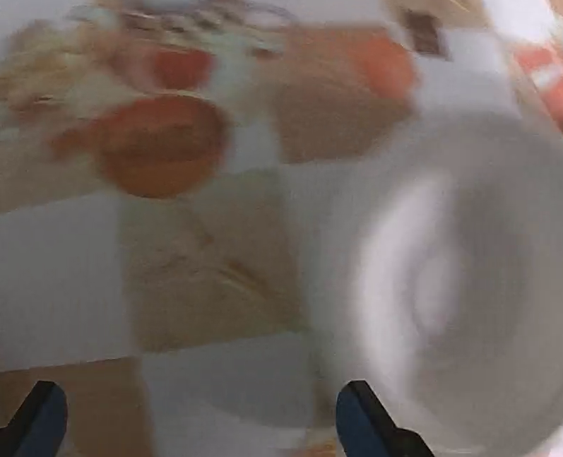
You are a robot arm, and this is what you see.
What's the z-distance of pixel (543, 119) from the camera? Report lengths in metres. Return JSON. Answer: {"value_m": 0.211}
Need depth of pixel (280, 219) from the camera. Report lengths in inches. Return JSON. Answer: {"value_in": 6.5}
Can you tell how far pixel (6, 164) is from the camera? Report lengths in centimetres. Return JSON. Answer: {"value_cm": 14.2}
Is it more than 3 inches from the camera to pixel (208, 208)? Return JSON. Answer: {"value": true}
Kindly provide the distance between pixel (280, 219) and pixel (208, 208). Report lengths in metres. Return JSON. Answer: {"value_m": 0.028}
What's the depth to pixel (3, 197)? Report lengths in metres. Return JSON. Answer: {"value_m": 0.141}
